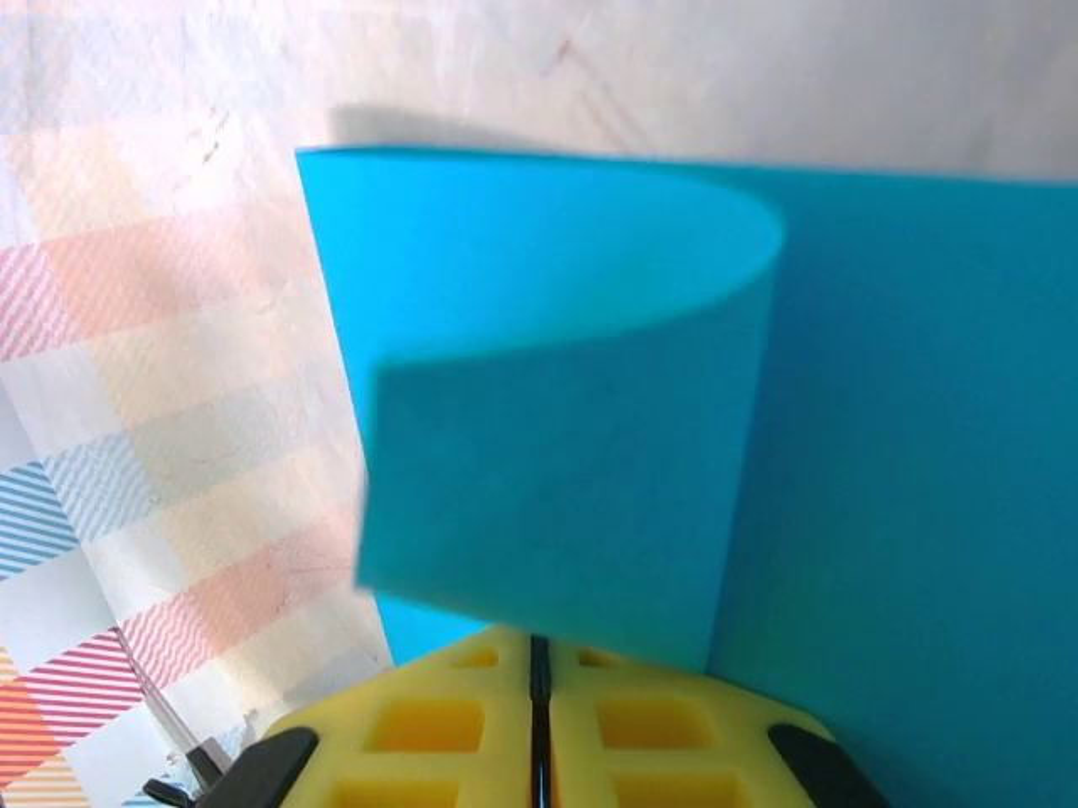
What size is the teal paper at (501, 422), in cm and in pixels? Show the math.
Real size ≈ 4.9 cm
Edges: (469, 613), (547, 162)
Size in the image = √((547 − 469)² + (613 − 162)²) = 458 px
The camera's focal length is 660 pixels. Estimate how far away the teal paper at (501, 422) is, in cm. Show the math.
Distance = focal length × real size ÷ size in the image = 660 × 4.9 ÷ 458 = 7.1 cm
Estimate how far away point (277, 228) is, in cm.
10.5
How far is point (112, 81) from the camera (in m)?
0.13
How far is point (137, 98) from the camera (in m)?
0.12
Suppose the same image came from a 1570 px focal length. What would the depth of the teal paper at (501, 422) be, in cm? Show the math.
Distance = focal length × real size ÷ size in the image = 1570 × 4.9 ÷ 458 = 16.8 cm
